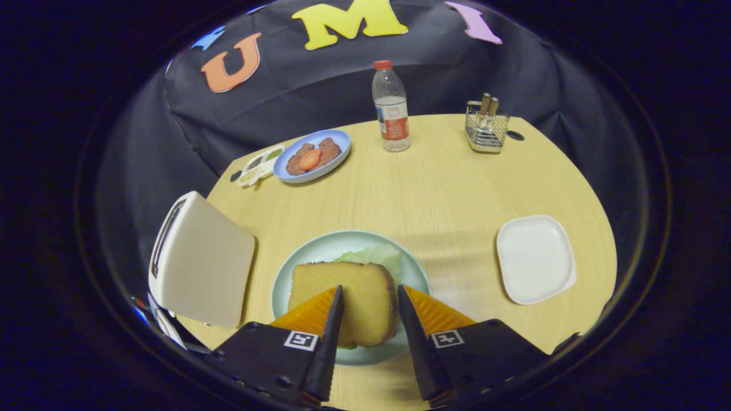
| pixel (244, 319) → the small compartment dish seen at (260, 164) length | 473 millimetres |
| the table seen at (457, 188) → the pale green plate seen at (302, 257) length | 279 millimetres |
| the blue plate seen at (311, 155) → the leafy greens seen at (377, 255) length | 315 millimetres |
| pixel (369, 170) → pixel (224, 227) length | 299 millimetres |
| pixel (252, 154) → pixel (449, 324) length | 789 millimetres |
| pixel (308, 166) → pixel (252, 108) length | 505 millimetres |
| depth of the blue plate seen at (311, 155) | 400 millimetres |
| the table seen at (457, 188) distance to camera | 293 millimetres |
